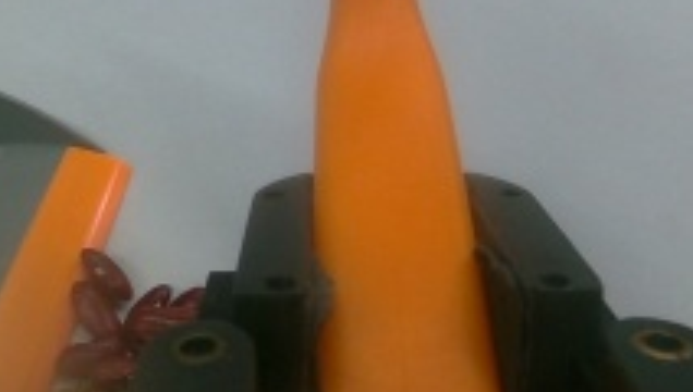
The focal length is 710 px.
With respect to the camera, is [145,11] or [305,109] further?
[145,11]

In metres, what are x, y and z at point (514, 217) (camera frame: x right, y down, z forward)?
(0.022, 0.003, 0.095)

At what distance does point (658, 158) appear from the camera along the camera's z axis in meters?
0.203

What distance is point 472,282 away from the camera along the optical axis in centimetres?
8.9

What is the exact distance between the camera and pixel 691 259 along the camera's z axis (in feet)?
0.593

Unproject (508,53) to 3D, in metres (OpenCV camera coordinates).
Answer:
(0.051, -0.045, 0.228)

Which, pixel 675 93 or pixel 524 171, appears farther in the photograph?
pixel 675 93

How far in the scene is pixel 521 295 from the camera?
0.256ft

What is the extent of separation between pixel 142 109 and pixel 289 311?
140 mm

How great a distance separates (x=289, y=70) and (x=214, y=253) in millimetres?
70

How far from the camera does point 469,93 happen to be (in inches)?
8.44

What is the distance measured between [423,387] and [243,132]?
13.1 cm

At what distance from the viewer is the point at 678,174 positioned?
19.9cm

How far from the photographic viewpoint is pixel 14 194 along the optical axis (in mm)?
178

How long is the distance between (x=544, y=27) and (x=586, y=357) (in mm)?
182

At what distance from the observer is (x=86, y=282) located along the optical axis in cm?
16.1

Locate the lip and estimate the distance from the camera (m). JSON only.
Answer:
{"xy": [34, 292], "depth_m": 0.159}

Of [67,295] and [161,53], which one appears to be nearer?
[67,295]
